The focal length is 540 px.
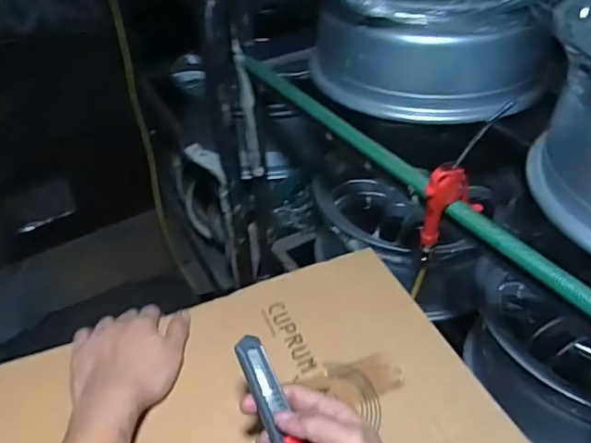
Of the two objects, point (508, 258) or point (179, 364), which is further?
point (508, 258)

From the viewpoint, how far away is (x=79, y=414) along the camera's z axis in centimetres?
47.8

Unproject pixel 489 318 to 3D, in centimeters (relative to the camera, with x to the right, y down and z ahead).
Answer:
(34.4, 17.1, 96.3)

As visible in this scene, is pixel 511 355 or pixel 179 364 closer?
pixel 179 364

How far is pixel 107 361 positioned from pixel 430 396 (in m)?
0.301

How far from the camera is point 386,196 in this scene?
3.992ft

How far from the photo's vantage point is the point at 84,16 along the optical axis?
2211 mm

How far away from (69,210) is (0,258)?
0.343 m

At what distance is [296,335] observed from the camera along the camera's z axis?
1.931ft

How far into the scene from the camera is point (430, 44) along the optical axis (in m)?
0.892

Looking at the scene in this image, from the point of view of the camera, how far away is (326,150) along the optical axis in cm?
135.2

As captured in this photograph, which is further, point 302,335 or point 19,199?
point 19,199

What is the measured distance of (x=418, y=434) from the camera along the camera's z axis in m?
0.504

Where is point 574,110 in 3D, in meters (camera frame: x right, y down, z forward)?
(0.332, -0.132, 0.630)

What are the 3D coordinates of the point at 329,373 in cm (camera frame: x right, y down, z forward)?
(3.5, 15.2, 55.4)

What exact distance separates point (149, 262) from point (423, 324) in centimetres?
176.2

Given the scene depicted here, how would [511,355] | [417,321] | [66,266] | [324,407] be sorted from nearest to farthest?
[324,407] → [417,321] → [511,355] → [66,266]

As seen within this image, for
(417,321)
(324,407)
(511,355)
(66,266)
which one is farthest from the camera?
(66,266)

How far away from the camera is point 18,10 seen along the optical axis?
204.0 cm

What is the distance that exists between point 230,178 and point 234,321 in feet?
2.918

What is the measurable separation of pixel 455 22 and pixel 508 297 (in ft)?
1.613

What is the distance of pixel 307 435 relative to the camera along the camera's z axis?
1.351 feet

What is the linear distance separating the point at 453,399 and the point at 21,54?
2198mm
